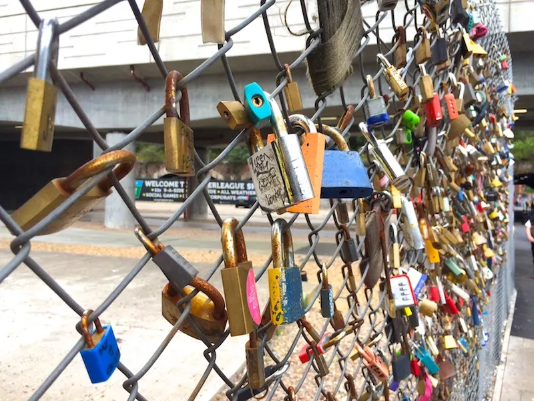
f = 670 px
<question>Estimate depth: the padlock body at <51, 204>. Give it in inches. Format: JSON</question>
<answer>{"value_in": 13.8}</answer>
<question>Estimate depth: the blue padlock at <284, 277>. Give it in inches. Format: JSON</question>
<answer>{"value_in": 18.0}</answer>
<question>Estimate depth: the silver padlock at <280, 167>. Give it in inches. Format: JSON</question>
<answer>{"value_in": 16.7}</answer>
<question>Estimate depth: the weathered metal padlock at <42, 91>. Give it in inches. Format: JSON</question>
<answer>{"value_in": 12.8}</answer>
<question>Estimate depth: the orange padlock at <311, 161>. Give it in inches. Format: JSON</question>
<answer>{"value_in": 18.5}</answer>
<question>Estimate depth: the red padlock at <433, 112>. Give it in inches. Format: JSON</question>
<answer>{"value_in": 32.3}</answer>
